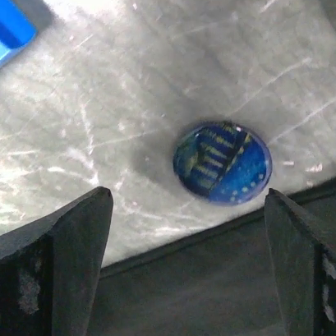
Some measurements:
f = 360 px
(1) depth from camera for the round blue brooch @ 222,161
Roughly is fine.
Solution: Maybe 15 cm.
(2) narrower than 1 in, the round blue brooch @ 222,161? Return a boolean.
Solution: false
